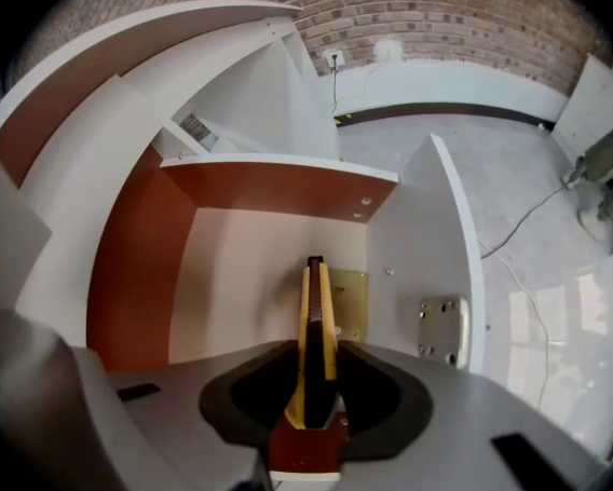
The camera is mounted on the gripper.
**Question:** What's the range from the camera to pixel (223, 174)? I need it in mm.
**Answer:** 170 mm

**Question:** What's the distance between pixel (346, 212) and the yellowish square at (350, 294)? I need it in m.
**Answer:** 0.108 m

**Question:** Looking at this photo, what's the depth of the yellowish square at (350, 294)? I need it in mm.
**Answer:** 188 mm

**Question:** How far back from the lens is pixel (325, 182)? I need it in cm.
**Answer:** 17.0 cm

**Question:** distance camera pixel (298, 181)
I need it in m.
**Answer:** 0.174 m

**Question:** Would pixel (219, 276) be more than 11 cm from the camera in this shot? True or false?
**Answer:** true

